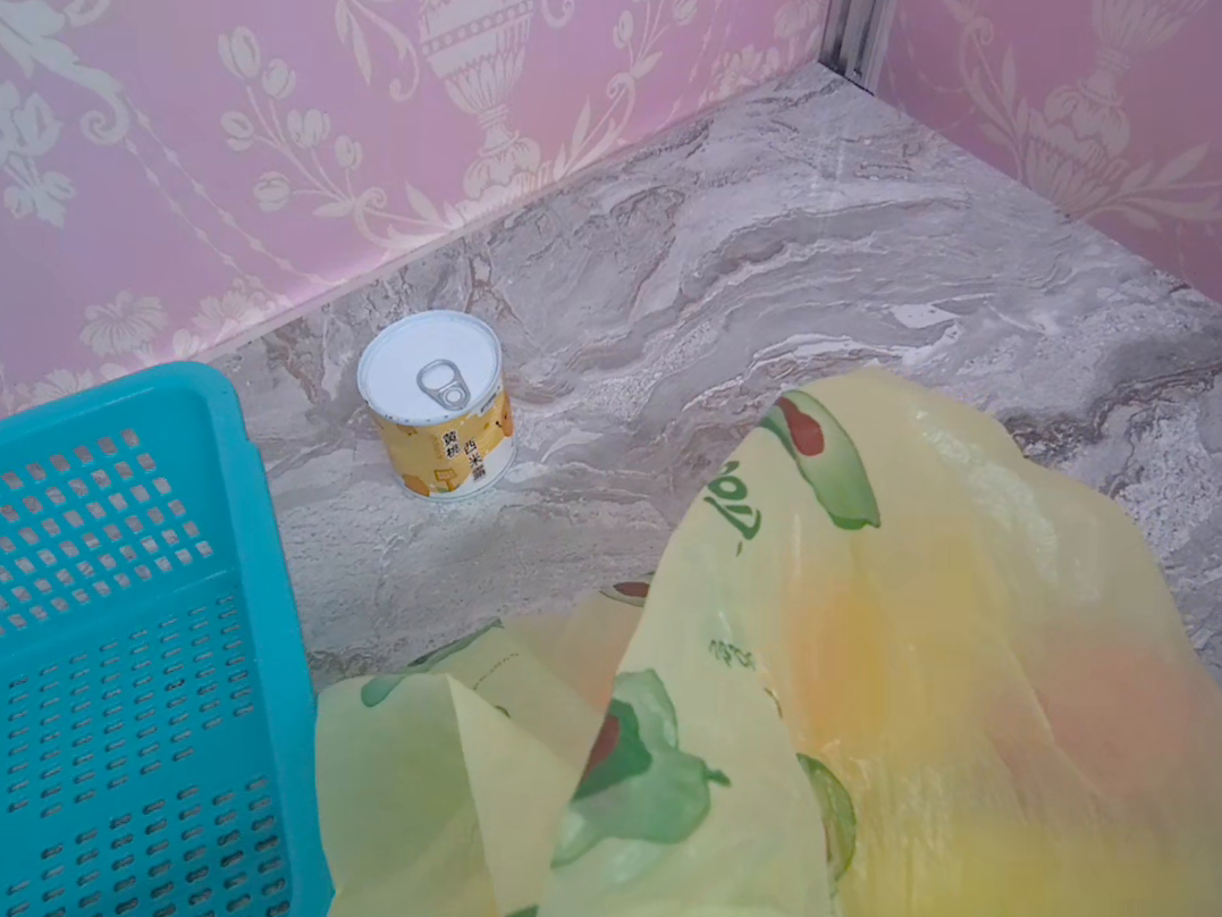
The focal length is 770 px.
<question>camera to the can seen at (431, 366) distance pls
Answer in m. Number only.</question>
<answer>0.394</answer>
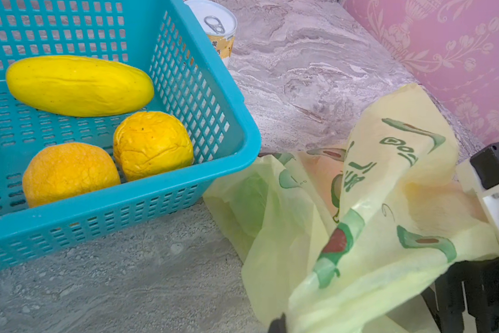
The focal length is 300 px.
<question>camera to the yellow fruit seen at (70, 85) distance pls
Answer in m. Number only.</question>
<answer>0.287</answer>
